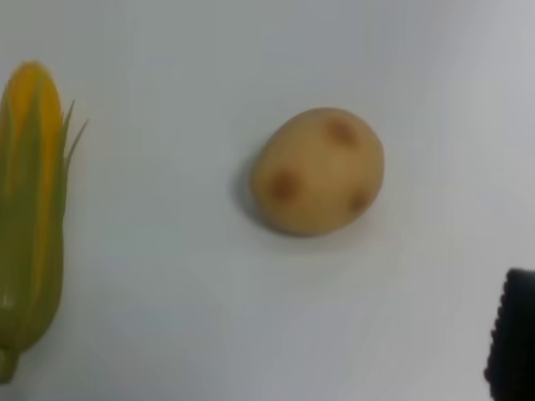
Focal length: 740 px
**Question:** Seen from the camera, does reaching the corn cob from its right put the hand between the potato and the corn cob?
**Answer:** yes

**Question:** Which side of the potato needs a block so the corn cob can't slide sideways into it, left or right, from the camera's view?
**Answer:** left

